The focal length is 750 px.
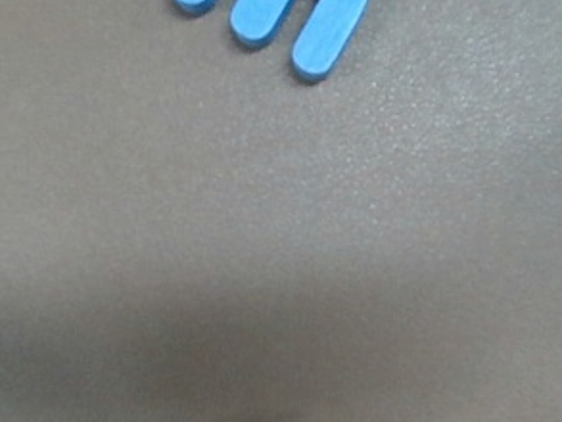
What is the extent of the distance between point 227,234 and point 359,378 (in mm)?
40

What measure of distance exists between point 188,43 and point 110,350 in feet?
0.211

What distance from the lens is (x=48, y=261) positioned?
0.152 m

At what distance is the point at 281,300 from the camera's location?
0.491 ft

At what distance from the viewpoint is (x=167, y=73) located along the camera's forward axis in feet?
0.496

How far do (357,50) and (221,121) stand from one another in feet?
0.100

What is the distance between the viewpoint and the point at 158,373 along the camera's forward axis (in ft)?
0.494

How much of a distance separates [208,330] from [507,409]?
63 mm

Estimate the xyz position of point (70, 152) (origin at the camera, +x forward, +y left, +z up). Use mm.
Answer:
(152, 43, 12)

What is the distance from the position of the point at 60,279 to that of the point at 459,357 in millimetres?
83

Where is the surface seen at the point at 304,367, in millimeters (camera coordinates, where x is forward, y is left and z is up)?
(149, -5, -32)

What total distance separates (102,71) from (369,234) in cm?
6.3

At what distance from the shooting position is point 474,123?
0.149 metres

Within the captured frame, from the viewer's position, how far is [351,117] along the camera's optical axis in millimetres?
150

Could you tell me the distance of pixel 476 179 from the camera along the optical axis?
0.487ft

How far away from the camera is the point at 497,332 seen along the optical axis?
14.8 centimetres

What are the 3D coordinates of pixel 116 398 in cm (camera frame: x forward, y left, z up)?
(15.1, 3.4, -3.9)

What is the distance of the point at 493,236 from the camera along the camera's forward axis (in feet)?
0.487
